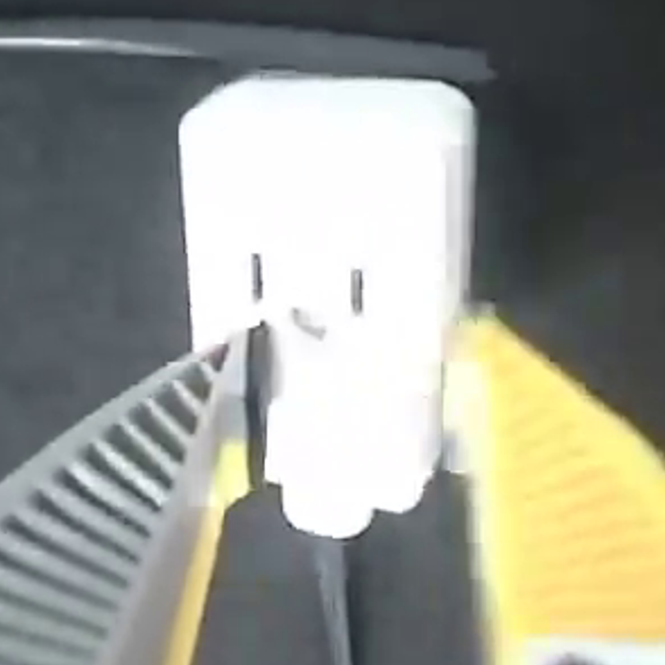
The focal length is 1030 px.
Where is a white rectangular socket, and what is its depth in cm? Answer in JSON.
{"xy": [324, 184], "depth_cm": 11.0}
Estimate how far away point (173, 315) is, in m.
0.135
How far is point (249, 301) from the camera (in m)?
0.118
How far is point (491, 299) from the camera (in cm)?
13.2
